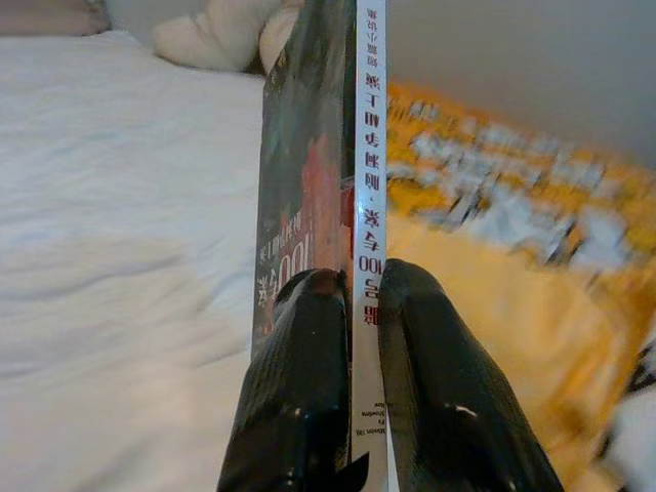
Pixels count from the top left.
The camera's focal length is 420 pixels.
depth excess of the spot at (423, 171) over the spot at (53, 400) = 419 mm
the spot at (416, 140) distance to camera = 778 mm
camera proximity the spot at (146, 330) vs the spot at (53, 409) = The spot at (53, 409)
